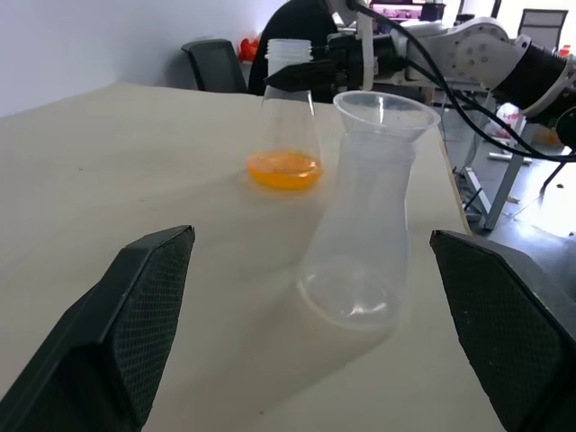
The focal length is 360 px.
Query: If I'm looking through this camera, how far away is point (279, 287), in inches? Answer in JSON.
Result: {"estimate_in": 11.0}
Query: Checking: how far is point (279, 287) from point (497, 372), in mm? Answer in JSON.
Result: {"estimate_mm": 217}
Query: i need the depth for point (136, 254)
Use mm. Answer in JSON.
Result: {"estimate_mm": 72}
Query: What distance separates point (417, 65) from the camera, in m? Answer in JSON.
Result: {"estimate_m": 0.351}
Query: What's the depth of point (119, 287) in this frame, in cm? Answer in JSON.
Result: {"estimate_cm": 6.3}
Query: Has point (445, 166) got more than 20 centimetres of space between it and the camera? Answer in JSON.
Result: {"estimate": true}
